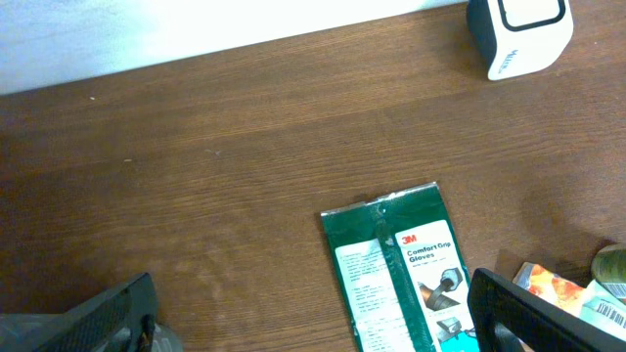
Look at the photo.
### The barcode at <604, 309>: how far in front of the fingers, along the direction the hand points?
About 14.6 centimetres, forward only.

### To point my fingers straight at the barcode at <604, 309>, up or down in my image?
Should be down.

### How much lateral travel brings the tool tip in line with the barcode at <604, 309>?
28.1 centimetres to the right, roughly.

